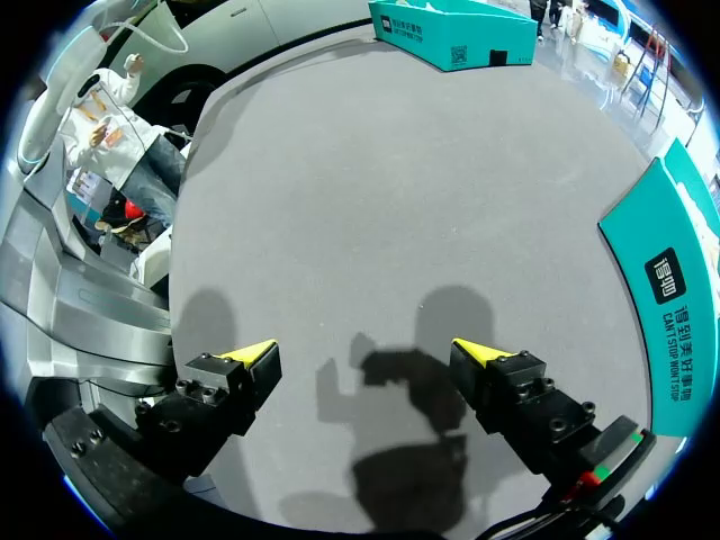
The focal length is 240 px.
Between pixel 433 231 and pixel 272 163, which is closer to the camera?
pixel 433 231

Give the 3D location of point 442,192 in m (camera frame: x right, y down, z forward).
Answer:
(0.092, -0.076, 0.254)

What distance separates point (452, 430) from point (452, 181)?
0.27 metres

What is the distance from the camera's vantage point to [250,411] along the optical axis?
7.7cm

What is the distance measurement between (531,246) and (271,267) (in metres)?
0.29

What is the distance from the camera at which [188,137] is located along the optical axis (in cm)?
120.0

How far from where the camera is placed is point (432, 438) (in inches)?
6.56

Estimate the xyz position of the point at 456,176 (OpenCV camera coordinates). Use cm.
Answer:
(11.3, -10.1, 25.8)

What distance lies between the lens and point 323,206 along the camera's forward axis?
28.2cm

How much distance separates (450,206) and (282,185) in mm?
225

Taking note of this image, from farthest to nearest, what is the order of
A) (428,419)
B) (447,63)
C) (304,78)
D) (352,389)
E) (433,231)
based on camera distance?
(304,78) > (447,63) > (433,231) > (352,389) > (428,419)

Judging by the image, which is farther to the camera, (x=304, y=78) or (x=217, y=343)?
(x=304, y=78)

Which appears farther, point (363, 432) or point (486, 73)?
point (486, 73)

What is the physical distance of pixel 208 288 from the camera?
0.915 ft

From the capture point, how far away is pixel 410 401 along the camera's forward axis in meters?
0.19

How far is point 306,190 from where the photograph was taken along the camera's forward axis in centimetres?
29.7

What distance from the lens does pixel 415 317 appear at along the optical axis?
213 mm

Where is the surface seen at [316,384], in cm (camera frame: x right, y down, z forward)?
(-4.5, 12.2, 20.9)

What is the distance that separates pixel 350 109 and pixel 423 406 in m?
0.43

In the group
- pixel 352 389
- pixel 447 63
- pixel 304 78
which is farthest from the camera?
pixel 304 78

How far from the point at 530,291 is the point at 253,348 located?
23.9 cm

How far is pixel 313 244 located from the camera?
0.871ft

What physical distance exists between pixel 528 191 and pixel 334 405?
0.32 meters
